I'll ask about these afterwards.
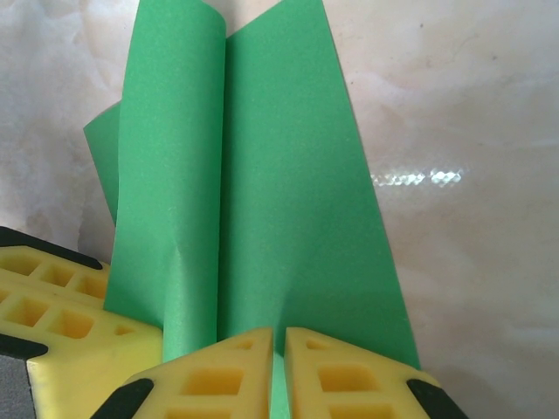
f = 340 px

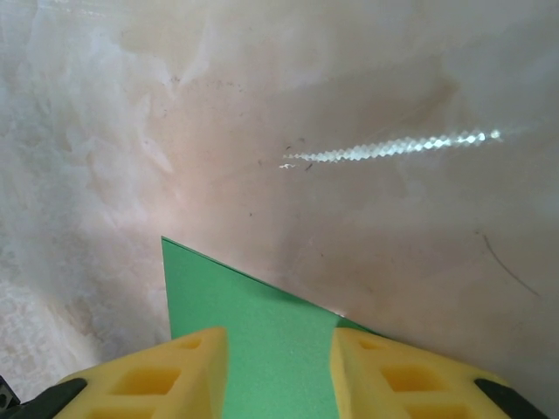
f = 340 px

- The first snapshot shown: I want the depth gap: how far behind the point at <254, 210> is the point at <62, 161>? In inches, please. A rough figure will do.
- 2 inches
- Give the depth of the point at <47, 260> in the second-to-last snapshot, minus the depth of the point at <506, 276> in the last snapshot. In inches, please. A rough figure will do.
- 2 inches
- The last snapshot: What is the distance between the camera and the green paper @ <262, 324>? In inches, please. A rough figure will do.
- 4 inches
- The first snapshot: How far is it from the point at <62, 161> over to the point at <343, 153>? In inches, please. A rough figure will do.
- 5 inches
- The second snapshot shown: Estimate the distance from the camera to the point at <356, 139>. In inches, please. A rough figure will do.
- 3 inches
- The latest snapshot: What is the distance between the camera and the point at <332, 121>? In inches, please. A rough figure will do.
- 3 inches
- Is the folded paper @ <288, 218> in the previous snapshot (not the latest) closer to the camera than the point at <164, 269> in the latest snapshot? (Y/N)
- Y
